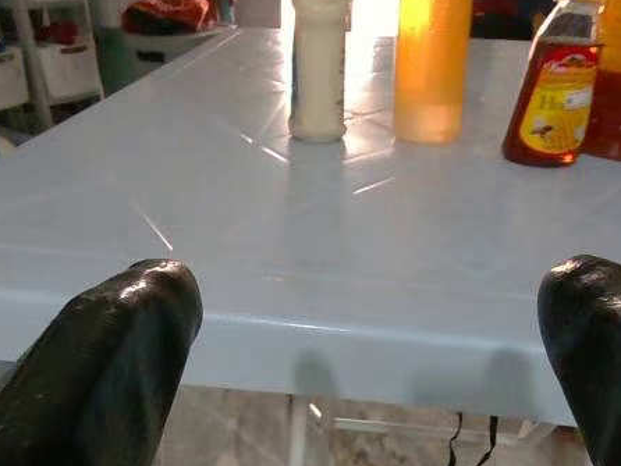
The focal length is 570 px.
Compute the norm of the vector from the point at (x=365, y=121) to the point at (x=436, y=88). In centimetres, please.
Approximately 8.4 cm.

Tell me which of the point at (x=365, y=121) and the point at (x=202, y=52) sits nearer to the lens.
The point at (x=365, y=121).

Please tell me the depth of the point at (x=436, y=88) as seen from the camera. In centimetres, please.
Approximately 42.5 cm.

